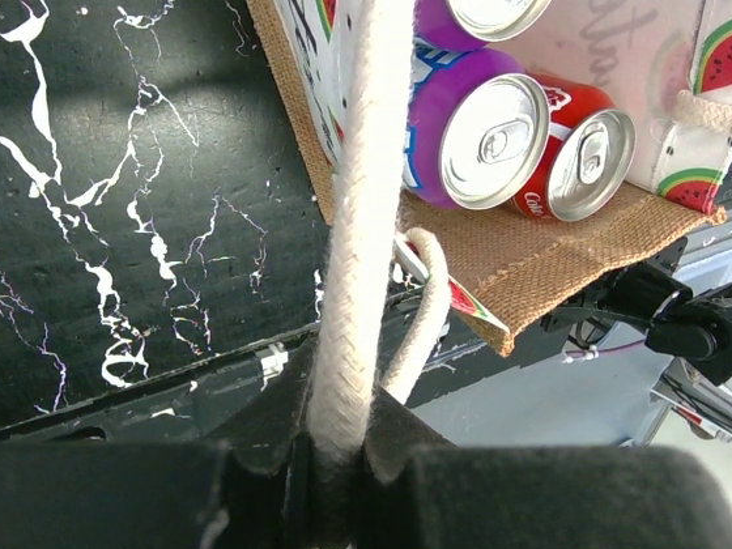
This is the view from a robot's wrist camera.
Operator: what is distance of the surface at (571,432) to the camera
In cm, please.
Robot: 73.3cm.
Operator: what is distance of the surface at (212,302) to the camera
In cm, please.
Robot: 31.3cm.
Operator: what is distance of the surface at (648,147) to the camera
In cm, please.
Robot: 25.1cm.
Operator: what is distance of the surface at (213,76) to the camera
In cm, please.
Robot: 24.7cm.
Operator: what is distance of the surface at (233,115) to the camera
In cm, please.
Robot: 26.2cm.
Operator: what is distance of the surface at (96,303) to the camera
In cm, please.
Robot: 27.4cm.
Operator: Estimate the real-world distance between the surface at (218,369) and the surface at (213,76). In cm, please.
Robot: 19.1cm.
